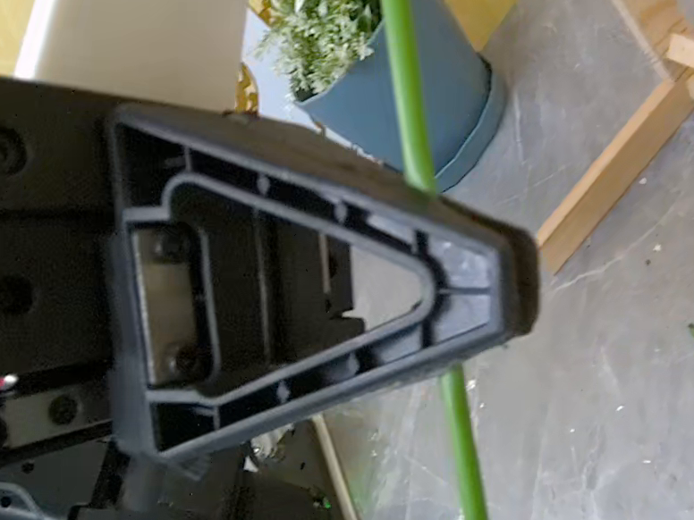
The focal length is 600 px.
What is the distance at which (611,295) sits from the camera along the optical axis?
1.078 ft

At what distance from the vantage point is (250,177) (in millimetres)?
113

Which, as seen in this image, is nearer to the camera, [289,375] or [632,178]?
[289,375]

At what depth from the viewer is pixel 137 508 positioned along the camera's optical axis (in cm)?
35.2

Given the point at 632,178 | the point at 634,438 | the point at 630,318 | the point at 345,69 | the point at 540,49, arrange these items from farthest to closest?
the point at 540,49
the point at 345,69
the point at 632,178
the point at 630,318
the point at 634,438

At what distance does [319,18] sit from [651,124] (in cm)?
24.0

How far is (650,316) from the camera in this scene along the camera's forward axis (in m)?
0.301

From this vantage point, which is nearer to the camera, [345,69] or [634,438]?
[634,438]

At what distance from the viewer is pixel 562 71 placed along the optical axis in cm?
46.6

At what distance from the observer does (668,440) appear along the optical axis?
26.1cm

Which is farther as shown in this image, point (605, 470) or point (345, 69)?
point (345, 69)

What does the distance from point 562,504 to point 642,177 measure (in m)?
0.190

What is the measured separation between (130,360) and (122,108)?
1.68 inches

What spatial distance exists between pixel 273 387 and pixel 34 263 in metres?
0.048

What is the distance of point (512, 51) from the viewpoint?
535 millimetres

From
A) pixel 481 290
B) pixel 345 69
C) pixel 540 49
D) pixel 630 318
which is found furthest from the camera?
pixel 540 49

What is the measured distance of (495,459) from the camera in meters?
0.339

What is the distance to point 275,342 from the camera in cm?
12.5

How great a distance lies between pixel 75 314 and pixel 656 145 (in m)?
0.336

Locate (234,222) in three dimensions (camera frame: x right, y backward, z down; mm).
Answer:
(-20, -122, -6)

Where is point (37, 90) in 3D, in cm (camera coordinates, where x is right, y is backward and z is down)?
(-5.1, -11.8, -2.6)

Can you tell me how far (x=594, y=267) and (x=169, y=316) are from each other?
0.963ft

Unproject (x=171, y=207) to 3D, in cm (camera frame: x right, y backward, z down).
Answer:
(-2.9, -11.4, -0.8)
